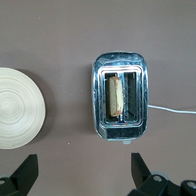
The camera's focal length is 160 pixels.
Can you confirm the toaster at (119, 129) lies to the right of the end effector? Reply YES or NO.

YES

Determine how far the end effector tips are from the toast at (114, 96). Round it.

Approx. 26 cm

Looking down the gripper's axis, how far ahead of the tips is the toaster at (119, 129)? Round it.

Approx. 27 cm

